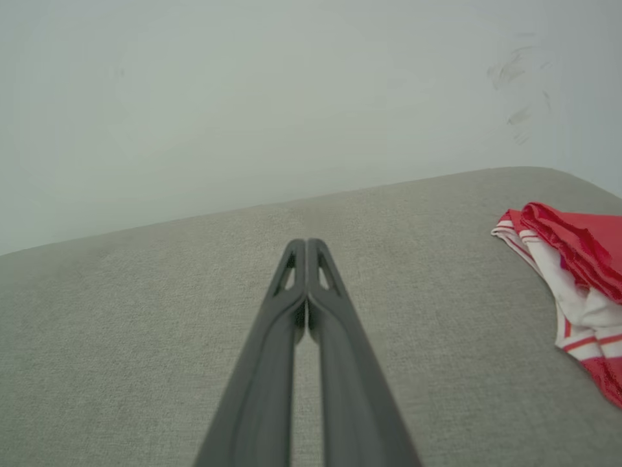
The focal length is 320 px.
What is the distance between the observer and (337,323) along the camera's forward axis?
0.071 m

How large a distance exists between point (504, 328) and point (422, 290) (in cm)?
6.6

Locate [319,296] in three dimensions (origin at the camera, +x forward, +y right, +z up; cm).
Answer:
(7.9, 0.2, -1.5)

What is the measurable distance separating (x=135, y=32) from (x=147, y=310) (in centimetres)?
54.7

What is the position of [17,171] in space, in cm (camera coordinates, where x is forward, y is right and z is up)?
(73.2, -71.9, 15.2)

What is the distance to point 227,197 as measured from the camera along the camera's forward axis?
2.405 feet

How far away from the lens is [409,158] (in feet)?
2.197

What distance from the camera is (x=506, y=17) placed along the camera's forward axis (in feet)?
1.754

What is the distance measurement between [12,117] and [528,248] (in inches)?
38.50

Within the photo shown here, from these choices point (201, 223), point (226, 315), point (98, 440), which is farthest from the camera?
point (201, 223)

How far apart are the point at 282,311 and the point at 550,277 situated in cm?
25.9

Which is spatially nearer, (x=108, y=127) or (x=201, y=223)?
(x=201, y=223)

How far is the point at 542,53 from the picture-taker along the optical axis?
55.8 centimetres

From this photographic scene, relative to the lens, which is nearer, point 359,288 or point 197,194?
point 359,288

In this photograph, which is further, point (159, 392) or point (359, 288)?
point (359, 288)

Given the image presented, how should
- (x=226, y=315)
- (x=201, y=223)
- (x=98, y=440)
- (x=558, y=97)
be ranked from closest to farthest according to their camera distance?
1. (x=98, y=440)
2. (x=226, y=315)
3. (x=201, y=223)
4. (x=558, y=97)

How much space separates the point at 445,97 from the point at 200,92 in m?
0.478

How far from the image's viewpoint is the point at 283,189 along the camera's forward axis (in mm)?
716

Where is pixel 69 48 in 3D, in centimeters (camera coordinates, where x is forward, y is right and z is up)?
(58.6, -47.4, 36.3)

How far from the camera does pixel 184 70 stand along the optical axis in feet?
1.966

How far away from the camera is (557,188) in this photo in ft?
1.327

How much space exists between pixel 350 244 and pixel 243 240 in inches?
5.53

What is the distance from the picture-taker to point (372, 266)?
0.313 metres
